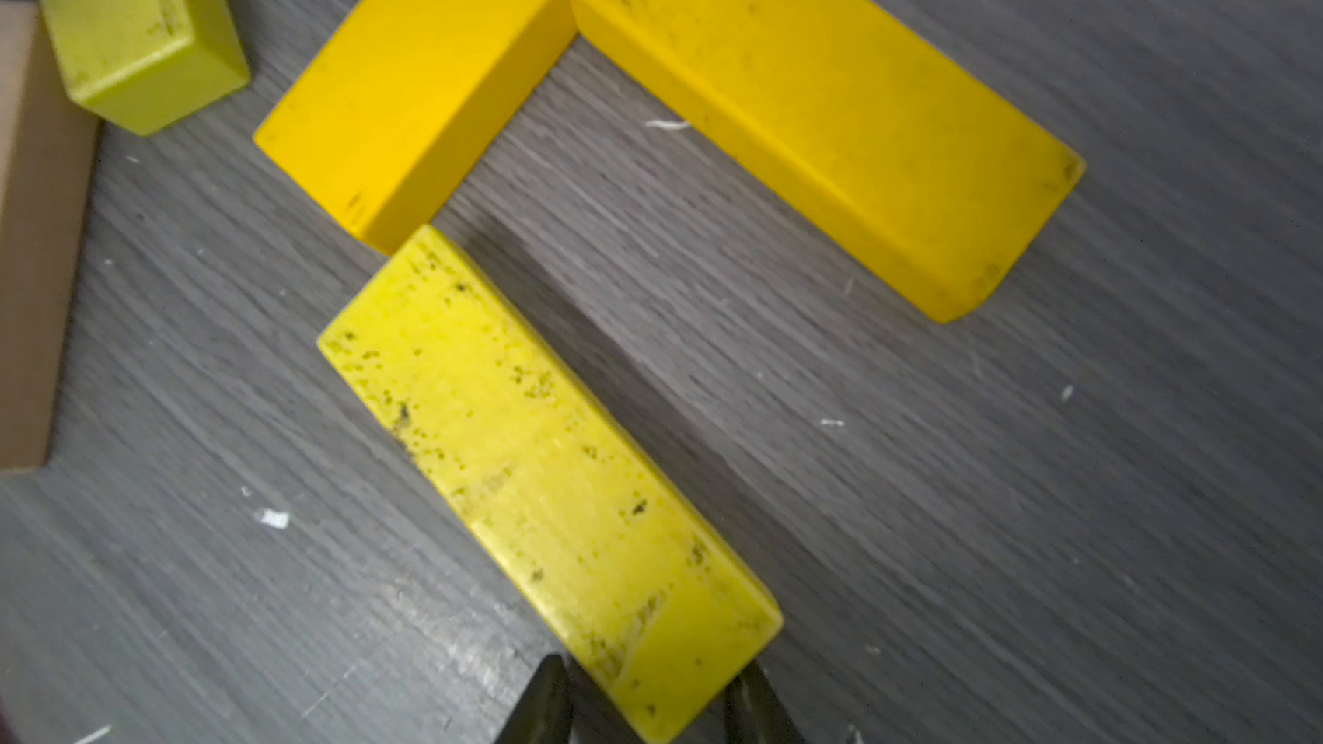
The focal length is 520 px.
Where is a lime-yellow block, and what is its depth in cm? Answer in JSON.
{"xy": [543, 476], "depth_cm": 8.7}
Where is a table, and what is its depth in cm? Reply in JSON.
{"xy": [1069, 516], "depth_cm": 9.3}
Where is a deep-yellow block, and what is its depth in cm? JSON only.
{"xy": [423, 81], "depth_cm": 9.6}
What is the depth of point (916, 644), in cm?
9.4
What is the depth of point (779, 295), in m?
0.101
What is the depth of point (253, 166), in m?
0.114
